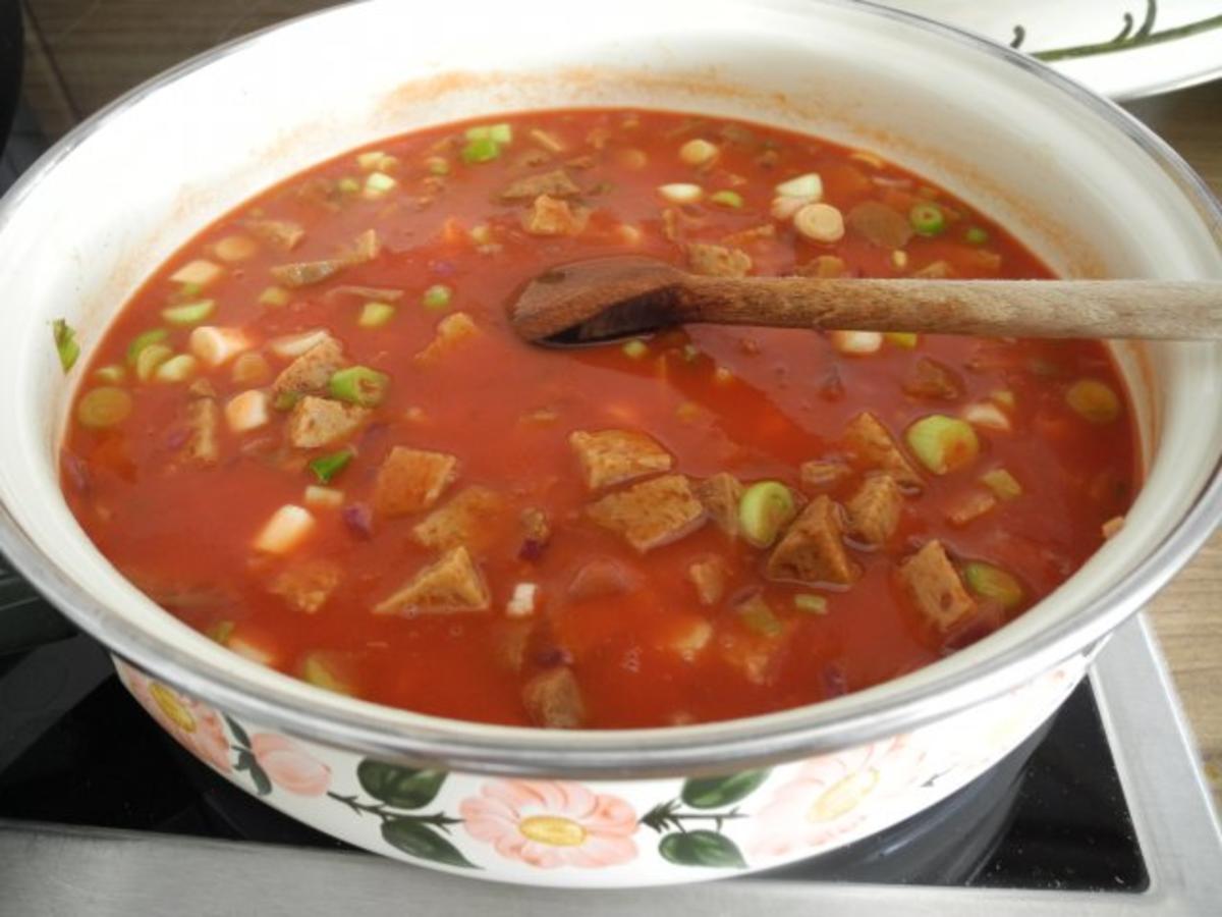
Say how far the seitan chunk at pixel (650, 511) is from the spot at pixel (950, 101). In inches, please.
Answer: Somewhere around 7.2 inches.
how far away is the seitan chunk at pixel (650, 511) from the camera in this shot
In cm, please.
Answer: Its depth is about 44.2 centimetres.
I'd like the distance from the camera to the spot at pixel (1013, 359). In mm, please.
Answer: Roughly 496 millimetres from the viewpoint.
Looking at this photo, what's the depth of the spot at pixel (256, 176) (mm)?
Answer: About 574 millimetres.
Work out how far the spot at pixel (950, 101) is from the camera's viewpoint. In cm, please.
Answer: Somewhere near 54.4 centimetres.
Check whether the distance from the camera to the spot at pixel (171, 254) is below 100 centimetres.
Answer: yes
